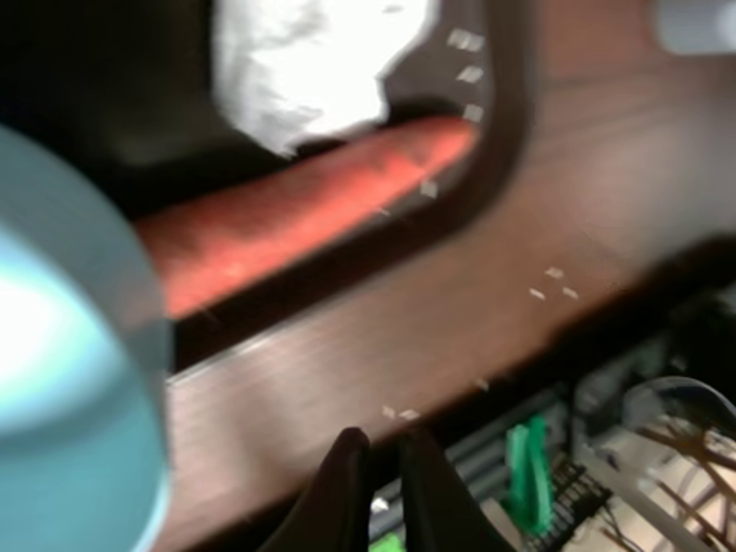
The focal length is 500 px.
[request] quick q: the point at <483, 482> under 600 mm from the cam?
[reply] Yes
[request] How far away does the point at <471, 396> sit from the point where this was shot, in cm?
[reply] The camera is 25.9 cm from the point at <471, 396>.
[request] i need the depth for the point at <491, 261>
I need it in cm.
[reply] Its depth is about 22.8 cm.
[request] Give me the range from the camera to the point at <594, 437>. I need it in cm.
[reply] Close to 28.8 cm.
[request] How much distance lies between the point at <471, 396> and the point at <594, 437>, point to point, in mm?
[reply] Just about 90 mm.
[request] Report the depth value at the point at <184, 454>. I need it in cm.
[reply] 19.1 cm, roughly.
